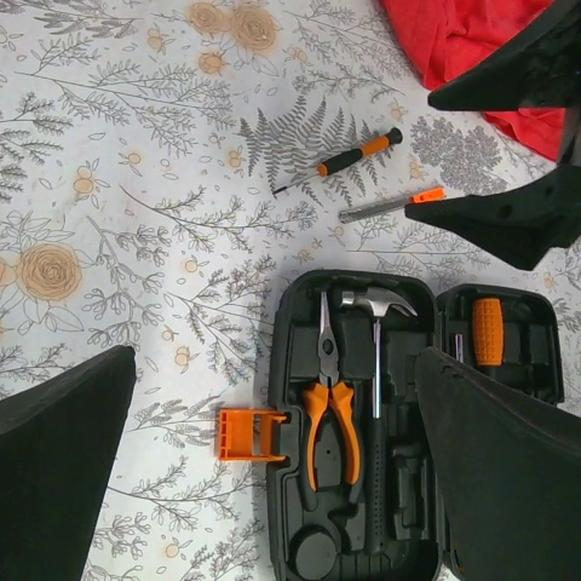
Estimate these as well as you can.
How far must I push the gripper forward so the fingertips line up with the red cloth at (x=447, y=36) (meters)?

Approx. 0.412 m

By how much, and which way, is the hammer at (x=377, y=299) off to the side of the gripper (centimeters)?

Right by 8.0 cm

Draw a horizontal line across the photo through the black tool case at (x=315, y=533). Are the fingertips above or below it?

Above

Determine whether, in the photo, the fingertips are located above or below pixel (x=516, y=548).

Above

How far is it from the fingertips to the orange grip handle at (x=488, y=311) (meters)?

Approx. 0.342 m

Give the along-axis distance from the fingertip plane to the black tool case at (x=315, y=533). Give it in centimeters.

Approx. 0.7 cm

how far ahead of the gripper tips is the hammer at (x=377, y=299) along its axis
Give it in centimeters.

Approx. 16.6 cm

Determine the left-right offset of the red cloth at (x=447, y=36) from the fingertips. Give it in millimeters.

Right by 166 mm

